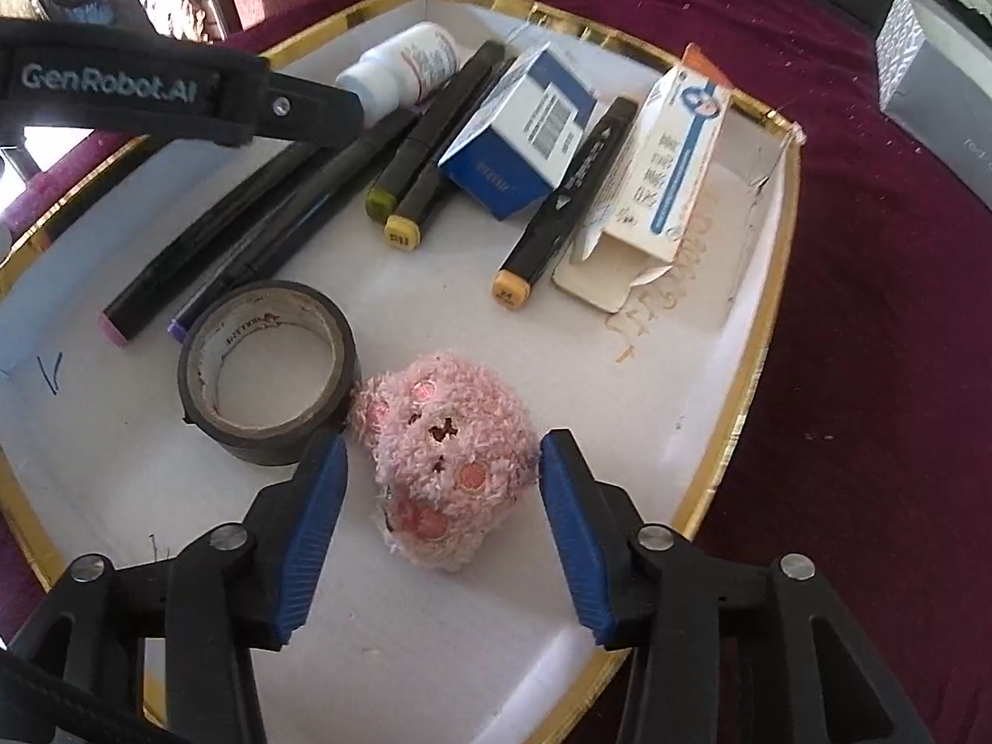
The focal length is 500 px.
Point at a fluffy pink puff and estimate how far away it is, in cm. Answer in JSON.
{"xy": [449, 435], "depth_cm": 11.8}
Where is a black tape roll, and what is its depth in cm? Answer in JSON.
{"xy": [274, 303], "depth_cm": 16.1}
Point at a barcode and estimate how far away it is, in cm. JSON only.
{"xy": [561, 110], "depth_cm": 18.2}
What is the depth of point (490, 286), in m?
0.179
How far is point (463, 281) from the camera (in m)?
0.180
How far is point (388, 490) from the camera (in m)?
0.117
